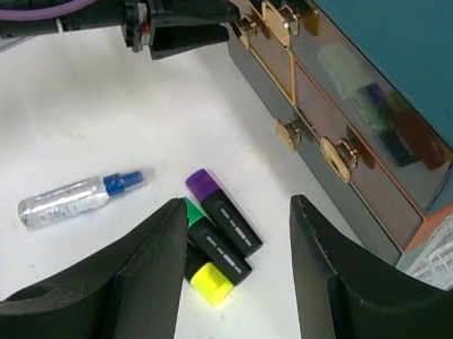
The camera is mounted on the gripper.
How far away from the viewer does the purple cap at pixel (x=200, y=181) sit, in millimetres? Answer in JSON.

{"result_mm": 466}

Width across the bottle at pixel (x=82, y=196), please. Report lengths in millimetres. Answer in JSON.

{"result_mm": 31}

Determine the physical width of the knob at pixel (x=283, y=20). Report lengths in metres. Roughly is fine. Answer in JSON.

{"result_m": 0.02}

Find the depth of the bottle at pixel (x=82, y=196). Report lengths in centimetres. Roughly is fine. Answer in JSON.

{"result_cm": 47}

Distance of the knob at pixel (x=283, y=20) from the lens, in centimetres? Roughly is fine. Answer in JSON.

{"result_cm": 31}

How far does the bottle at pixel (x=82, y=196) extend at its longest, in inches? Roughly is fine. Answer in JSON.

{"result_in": 5}

